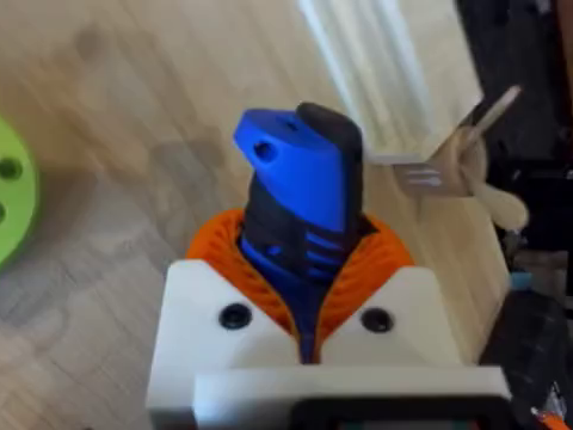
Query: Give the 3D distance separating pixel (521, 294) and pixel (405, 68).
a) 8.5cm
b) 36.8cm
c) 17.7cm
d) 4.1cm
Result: b)
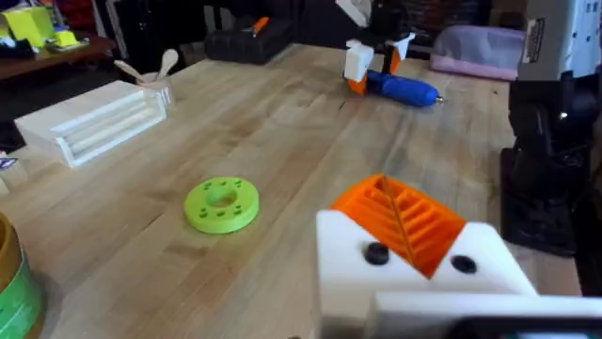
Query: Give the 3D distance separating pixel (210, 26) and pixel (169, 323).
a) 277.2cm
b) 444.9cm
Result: a)
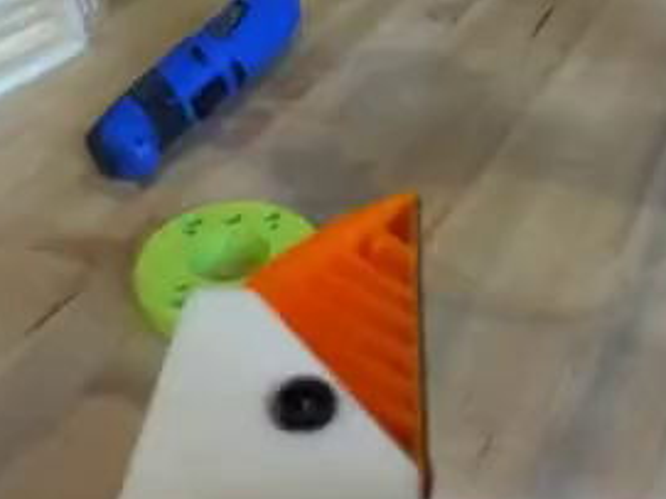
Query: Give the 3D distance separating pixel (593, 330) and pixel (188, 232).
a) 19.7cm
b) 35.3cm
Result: a)
